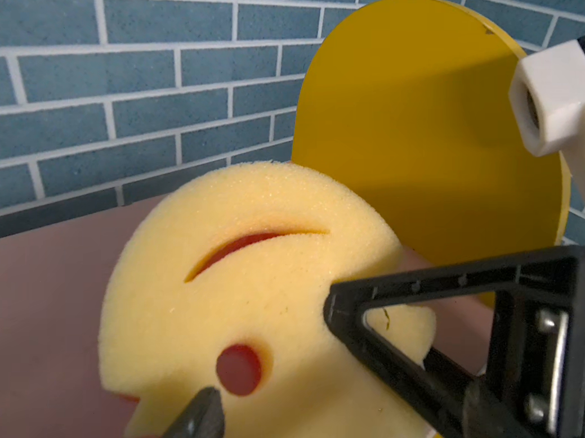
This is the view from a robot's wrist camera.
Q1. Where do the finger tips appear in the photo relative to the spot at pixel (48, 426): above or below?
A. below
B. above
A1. B

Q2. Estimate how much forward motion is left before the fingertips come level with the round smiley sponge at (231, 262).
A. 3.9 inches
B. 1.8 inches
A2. B

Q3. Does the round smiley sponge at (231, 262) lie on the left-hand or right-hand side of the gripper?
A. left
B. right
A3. A

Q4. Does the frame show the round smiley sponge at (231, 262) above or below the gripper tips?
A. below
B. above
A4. B

